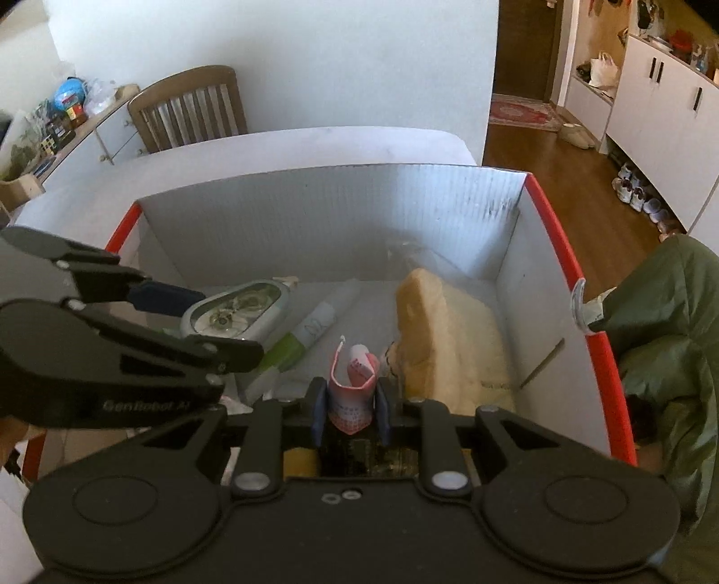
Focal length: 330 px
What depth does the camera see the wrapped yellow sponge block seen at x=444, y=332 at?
6.3 in.

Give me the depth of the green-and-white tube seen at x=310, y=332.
9.0 in.

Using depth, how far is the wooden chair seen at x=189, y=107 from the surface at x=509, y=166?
61.2 in.

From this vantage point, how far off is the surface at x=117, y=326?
3.8 in.

